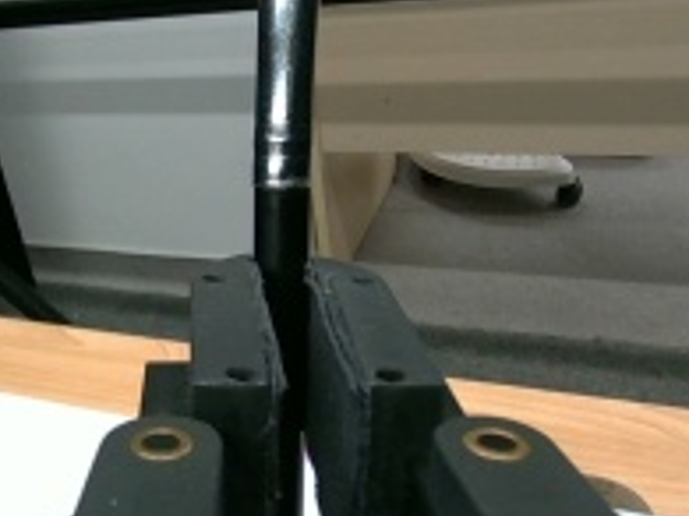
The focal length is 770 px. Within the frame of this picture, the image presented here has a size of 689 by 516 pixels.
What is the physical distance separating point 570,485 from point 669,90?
4.370 feet

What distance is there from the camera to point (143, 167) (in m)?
1.564

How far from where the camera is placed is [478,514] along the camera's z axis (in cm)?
6.3

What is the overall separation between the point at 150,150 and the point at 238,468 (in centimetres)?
153.0

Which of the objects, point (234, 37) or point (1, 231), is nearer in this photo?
point (234, 37)

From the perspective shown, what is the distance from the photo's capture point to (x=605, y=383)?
1.339m

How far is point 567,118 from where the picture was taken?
53.03 inches

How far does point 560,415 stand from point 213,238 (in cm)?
124.7

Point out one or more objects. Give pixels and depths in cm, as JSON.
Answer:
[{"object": "black handle", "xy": [280, 256], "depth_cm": 10.7}]

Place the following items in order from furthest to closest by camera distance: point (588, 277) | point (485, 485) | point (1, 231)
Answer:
point (588, 277)
point (1, 231)
point (485, 485)

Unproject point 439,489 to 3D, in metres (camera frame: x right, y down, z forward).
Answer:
(0.008, 0.021, 0.071)

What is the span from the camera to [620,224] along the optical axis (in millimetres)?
1767

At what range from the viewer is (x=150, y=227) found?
5.372 feet

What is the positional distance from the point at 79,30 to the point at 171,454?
1.531m

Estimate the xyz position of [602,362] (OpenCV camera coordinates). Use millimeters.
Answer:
(426, 177, 1385)

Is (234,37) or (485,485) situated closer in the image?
(485,485)

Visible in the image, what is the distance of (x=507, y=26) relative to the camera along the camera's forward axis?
1.289 meters

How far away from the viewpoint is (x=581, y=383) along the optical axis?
1.342m
